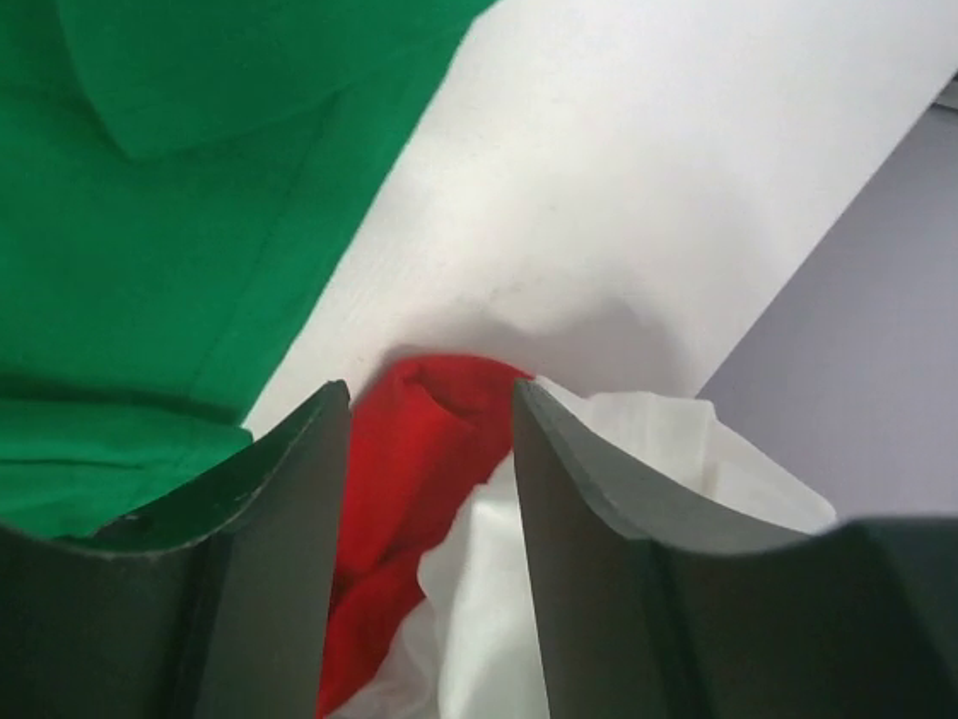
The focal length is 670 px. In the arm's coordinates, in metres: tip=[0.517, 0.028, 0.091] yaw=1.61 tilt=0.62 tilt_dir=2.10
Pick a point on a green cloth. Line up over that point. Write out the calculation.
Green cloth: at (156, 103)
Going straight down, the gripper lands at: (314, 275)
Offset right in the picture ≈ -0.034 m
Offset up in the picture ≈ 0.058 m
Picture right, in the arm's axes = (cos(yaw), sin(yaw)) = (cos(1.61), sin(1.61)) = (-0.039, 0.999)
Picture up, in the arm's axes = (-sin(yaw), cos(yaw)) = (-0.999, -0.039)
Move = offset right × picture right + offset up × picture up = -0.034 × (-0.039, 0.999) + 0.058 × (-0.999, -0.039) = (-0.057, -0.036) m
Goal = tip + move = (0.517, 0.028) + (-0.057, -0.036) = (0.460, -0.008) m
Length of the move = √((-0.057)² + (-0.036)²) = 0.067 m
Lined up to begin with (within 0.02 m)? 0.067 ≥ 0.02, so no
